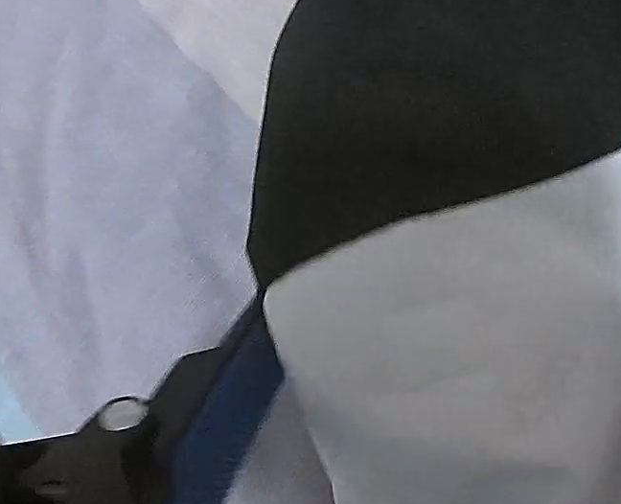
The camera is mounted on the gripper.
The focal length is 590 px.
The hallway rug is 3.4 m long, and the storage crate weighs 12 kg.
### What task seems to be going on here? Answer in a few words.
Unclear, possibly handling fabric

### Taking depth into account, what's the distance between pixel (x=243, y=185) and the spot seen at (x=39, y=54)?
roughly 11.1 cm

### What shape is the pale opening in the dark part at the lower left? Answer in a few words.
Round, slightly oval

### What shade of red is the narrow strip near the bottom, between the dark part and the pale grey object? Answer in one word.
Blue

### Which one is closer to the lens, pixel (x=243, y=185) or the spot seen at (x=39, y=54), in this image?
pixel (x=243, y=185)

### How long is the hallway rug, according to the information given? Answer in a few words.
3.4 m

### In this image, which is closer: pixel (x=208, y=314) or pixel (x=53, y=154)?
pixel (x=208, y=314)

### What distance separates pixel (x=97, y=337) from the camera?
roughly 17.2 cm

